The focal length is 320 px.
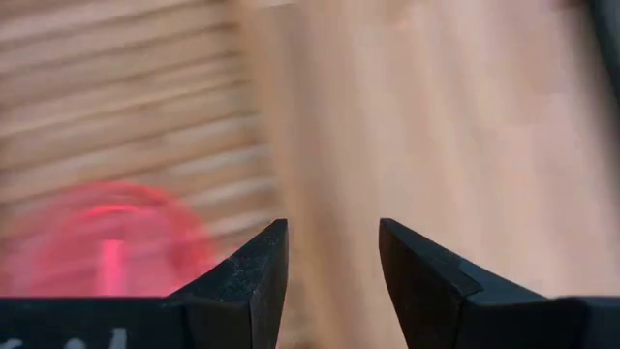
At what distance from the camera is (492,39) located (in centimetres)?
28.6

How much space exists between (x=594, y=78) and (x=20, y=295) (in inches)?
20.03

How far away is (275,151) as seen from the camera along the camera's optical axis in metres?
0.26

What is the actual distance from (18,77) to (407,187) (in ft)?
1.08

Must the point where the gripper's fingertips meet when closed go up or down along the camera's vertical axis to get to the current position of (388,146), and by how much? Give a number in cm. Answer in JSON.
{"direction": "up", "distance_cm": 4.3}

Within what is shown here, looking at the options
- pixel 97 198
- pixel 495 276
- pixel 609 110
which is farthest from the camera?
pixel 609 110

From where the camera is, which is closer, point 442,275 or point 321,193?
point 442,275

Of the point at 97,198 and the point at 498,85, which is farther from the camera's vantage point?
the point at 498,85

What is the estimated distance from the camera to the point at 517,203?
269mm

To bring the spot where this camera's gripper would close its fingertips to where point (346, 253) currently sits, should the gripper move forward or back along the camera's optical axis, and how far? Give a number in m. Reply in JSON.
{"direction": "forward", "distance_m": 0.146}

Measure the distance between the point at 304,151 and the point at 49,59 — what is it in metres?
0.22

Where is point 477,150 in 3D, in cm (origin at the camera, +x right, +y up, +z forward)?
(14.7, 2.2, 27.2)

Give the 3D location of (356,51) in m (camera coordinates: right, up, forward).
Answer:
(0.043, 0.110, 0.278)

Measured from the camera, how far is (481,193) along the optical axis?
26.8 centimetres

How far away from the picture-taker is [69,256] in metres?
0.24

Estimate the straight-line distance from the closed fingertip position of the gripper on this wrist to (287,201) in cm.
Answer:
14.0

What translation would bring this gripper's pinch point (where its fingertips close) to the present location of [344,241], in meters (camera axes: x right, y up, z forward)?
(0.019, -0.035, 0.147)

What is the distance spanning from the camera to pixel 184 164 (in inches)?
10.01

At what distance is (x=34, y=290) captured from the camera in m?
0.24

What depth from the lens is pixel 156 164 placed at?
0.25 m

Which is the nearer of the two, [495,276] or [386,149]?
[495,276]

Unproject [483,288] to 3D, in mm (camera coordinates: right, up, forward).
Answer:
(34, -22, 61)

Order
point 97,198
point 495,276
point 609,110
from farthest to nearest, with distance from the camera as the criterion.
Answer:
point 609,110 → point 97,198 → point 495,276

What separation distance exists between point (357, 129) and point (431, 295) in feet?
0.69

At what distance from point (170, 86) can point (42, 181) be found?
4.88 inches

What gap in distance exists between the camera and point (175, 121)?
0.26 metres

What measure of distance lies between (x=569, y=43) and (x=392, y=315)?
0.965ft
